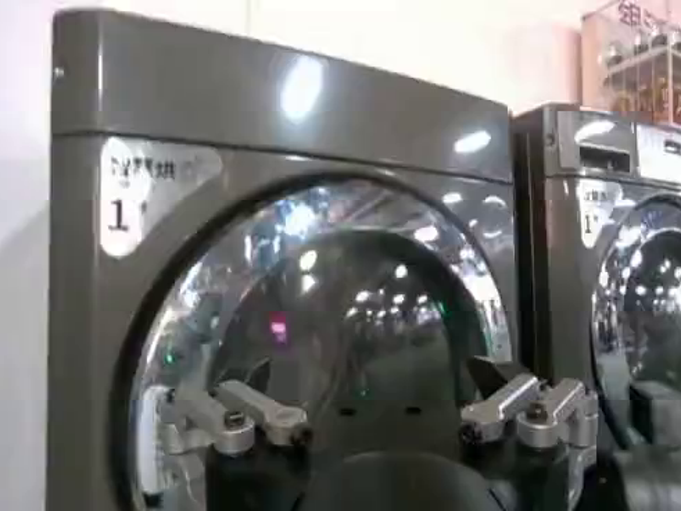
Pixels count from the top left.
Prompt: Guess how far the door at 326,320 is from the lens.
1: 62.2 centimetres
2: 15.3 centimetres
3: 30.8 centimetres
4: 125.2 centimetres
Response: 1

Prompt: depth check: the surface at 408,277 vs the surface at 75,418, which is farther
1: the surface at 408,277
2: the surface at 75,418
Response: 1

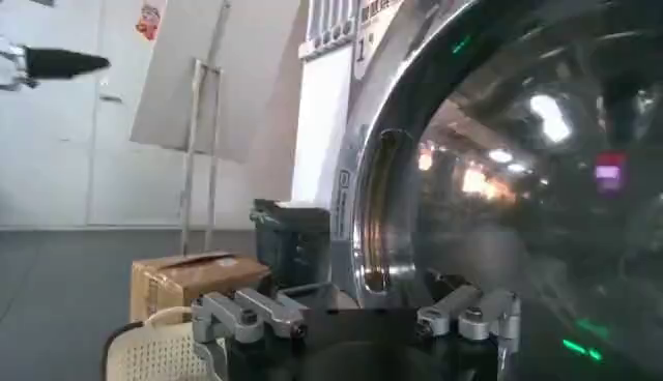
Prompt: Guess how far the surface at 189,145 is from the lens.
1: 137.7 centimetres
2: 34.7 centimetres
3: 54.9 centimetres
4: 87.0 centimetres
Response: 1

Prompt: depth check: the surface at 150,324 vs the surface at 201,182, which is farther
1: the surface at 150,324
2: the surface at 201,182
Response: 2

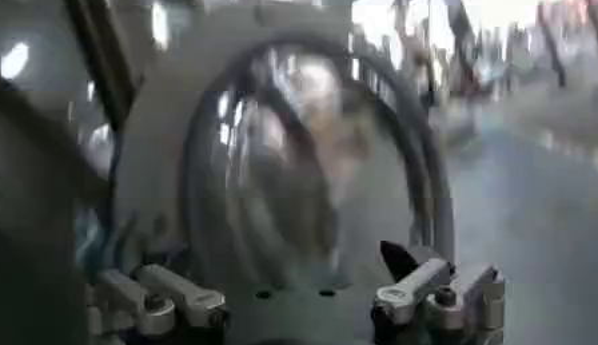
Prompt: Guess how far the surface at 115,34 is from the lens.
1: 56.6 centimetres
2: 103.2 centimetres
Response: 1

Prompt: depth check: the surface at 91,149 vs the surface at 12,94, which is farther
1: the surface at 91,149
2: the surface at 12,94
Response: 1

